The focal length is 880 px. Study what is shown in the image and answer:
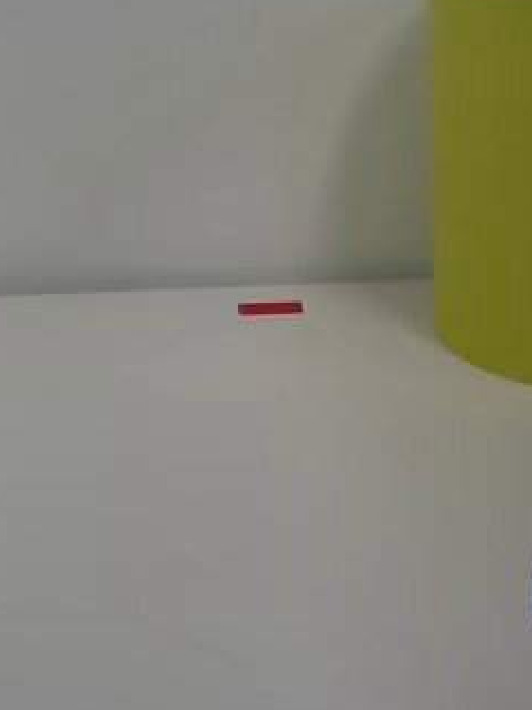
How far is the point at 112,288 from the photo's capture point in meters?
0.666

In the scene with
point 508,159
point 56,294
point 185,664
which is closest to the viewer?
point 185,664

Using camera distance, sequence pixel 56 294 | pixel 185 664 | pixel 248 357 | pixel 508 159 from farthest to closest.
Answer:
pixel 56 294 → pixel 248 357 → pixel 508 159 → pixel 185 664

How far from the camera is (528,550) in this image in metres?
0.407

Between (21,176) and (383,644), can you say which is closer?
(383,644)

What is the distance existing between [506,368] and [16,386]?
0.303 metres

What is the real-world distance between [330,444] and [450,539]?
95 mm

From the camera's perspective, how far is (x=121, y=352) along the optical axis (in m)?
0.575

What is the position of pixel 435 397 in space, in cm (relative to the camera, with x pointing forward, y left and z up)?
(53.1, -10.1, -2.5)

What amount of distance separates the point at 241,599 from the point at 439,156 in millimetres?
296

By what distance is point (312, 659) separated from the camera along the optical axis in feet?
1.133

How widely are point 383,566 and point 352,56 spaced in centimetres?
35.9

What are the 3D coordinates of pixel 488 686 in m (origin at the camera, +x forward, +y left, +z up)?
(0.331, -0.082, -0.123)

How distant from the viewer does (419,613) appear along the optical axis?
36.9 centimetres

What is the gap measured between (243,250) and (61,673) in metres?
0.386

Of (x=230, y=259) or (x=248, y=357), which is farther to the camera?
(x=230, y=259)

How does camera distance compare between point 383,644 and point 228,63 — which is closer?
point 383,644

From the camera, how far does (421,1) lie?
582 mm

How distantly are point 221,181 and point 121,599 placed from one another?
13.72 inches

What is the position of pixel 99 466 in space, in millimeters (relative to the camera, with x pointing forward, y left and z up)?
(464, 89, -59)

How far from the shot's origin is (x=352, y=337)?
595 millimetres

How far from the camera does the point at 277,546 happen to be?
408 millimetres

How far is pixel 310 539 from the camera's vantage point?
0.413 meters
